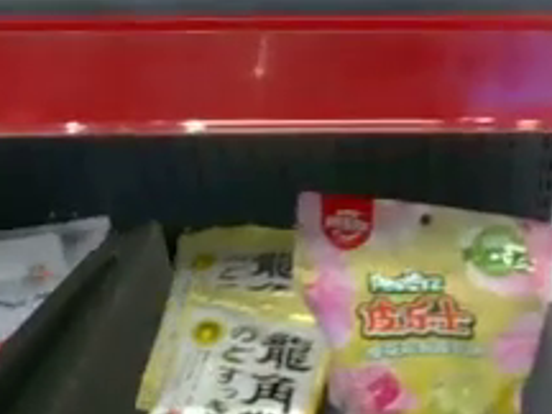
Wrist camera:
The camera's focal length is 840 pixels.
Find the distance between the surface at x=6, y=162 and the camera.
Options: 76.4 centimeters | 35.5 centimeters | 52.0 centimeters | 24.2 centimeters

76.4 centimeters

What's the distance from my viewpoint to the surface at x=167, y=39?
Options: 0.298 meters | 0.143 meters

0.298 meters

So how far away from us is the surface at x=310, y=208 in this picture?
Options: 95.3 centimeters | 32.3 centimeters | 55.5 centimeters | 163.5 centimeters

55.5 centimeters

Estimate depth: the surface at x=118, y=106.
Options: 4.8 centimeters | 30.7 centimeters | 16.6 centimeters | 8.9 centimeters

30.7 centimeters

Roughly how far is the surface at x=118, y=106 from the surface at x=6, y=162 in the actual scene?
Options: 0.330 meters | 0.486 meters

0.486 meters

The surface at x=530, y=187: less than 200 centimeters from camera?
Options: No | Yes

Yes

